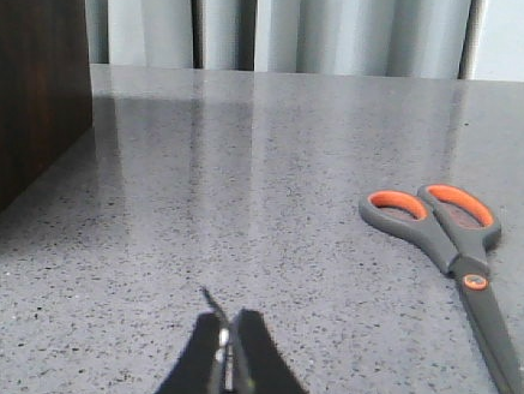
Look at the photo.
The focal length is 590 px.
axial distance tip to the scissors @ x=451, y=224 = 8.5 inches.
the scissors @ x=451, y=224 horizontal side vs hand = Right.
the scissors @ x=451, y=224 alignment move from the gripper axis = 5.1 inches to the right; 2.6 inches down.
